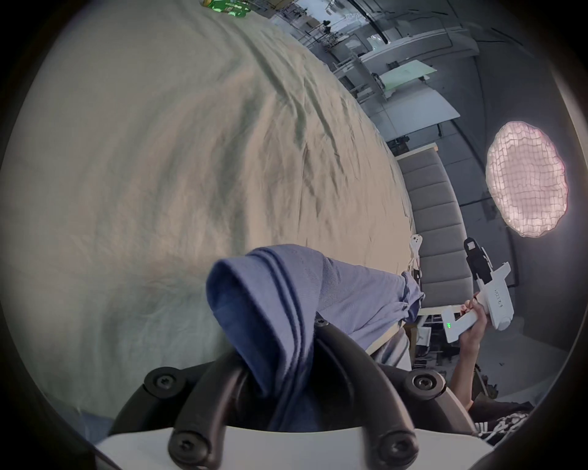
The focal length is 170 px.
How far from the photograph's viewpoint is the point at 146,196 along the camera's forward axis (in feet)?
0.292

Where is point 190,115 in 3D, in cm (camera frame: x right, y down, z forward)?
(-9.6, -11.1, 11.6)

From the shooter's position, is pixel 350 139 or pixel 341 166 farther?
pixel 350 139

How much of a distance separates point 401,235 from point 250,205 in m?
0.664

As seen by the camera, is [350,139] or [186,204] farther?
[350,139]

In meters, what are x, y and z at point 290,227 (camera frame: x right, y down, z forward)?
(-0.004, -0.009, 0.181)

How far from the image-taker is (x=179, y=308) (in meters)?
0.094

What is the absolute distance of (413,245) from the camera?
2.670 ft

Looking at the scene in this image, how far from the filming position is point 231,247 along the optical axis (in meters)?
0.130

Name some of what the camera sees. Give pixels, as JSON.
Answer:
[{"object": "blue short-sleeved shirt", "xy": [286, 301]}]

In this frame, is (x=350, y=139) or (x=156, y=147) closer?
(x=156, y=147)

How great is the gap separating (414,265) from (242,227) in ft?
3.066

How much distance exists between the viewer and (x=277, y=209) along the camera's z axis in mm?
173

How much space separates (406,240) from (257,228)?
77.2 cm

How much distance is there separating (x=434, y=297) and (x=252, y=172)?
1.136m

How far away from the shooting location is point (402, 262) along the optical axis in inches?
22.13

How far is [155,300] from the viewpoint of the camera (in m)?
0.084

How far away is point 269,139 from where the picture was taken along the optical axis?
0.600 ft
